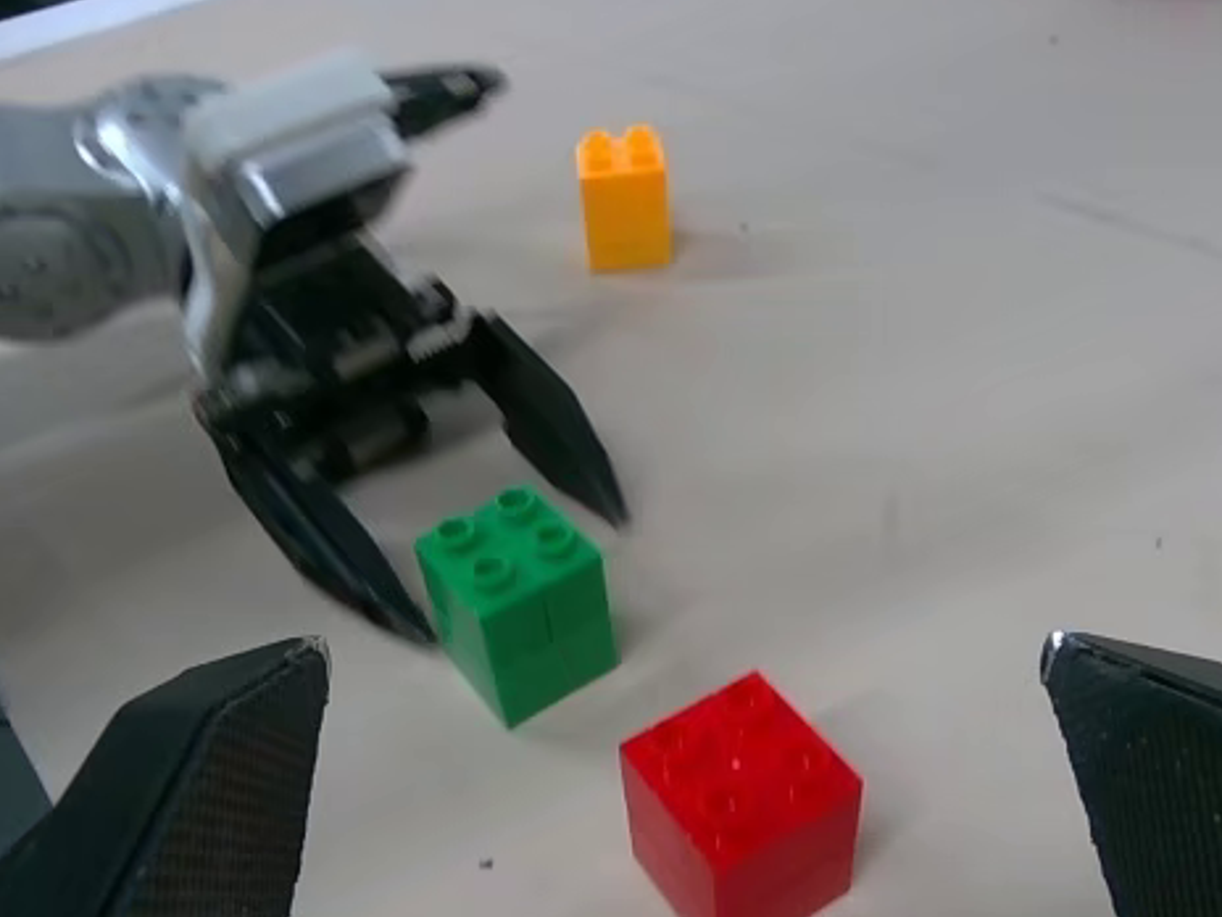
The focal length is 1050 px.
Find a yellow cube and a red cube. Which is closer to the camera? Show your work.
Yellow cube: at (620, 169), depth ≈ 35.7 cm
Red cube: at (738, 794), depth ≈ 17.2 cm
Comparison: 17.2 < 35.7
Closer: red cube
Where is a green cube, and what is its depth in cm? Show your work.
Pixel: (514, 583)
Opposite edges: (473, 514), (573, 688)
Apparent span = √((573 − 473)² + (688 − 514)²) = 201 px
Real span ≈ 4.4 cm
Distance = focal length × real span ÷ apparent span = 1050 × 4.4 ÷ 201 = 23.0 cm
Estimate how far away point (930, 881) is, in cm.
18.6
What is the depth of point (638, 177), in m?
0.356
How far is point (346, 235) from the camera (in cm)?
24.1
